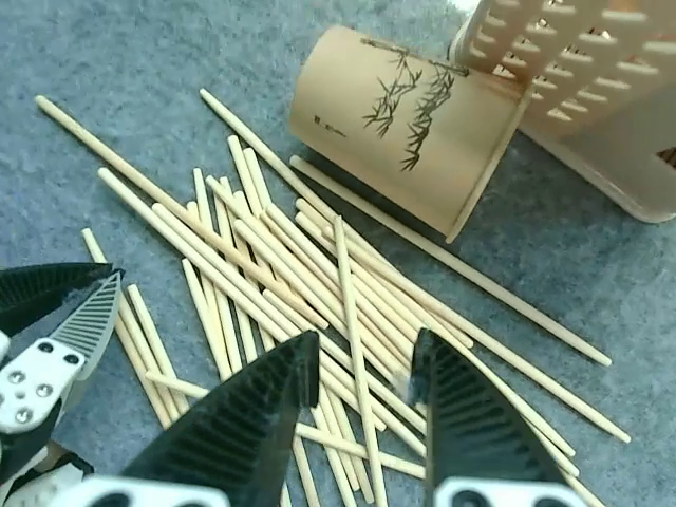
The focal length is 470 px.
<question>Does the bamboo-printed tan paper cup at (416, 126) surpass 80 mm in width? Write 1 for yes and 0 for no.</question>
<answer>0</answer>
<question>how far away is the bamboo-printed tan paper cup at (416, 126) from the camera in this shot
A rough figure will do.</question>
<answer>Depth: 185 mm.</answer>
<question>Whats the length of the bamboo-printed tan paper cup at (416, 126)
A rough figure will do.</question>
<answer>87 mm.</answer>
